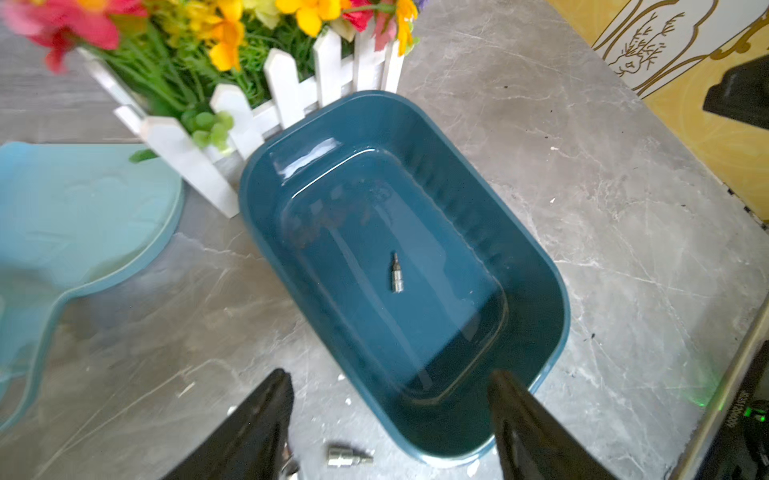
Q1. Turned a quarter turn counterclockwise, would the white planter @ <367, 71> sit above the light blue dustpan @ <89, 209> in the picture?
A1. yes

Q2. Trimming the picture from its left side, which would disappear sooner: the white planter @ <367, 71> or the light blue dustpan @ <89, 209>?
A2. the light blue dustpan

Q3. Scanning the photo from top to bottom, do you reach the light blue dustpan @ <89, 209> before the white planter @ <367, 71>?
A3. no

